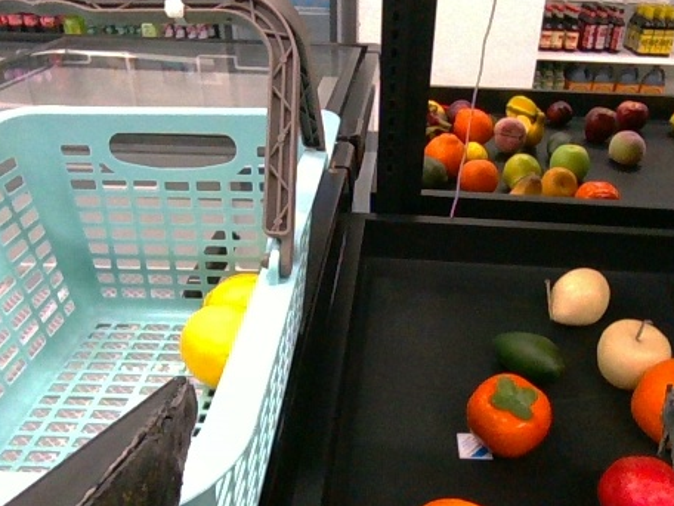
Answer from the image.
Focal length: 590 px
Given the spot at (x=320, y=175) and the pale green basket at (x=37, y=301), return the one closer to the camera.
The spot at (x=320, y=175) is the nearer one.
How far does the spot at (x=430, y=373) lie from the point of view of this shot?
Somewhere near 71.7 cm.
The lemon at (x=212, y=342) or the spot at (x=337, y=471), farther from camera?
The spot at (x=337, y=471) is the farther one.
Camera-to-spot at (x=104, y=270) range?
Approximately 53.9 cm.
